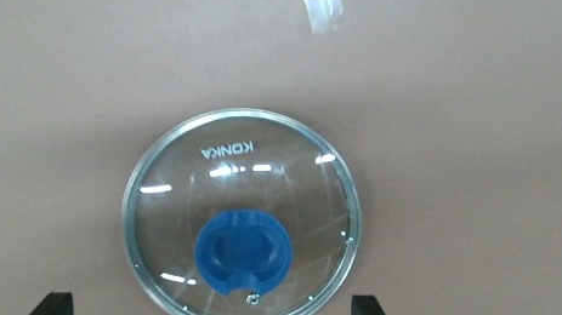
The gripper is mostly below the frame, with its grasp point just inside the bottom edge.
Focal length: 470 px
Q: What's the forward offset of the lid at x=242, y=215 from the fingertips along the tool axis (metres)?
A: Approx. 0.140 m
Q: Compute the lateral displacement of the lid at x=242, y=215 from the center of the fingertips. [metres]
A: Right 0.009 m
